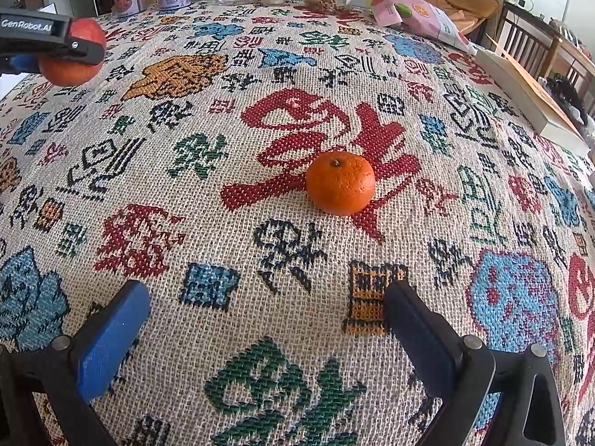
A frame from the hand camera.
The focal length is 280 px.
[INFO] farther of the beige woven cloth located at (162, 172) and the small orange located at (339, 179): The beige woven cloth
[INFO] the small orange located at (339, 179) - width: 0.03 m
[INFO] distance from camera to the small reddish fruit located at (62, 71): 0.15 m
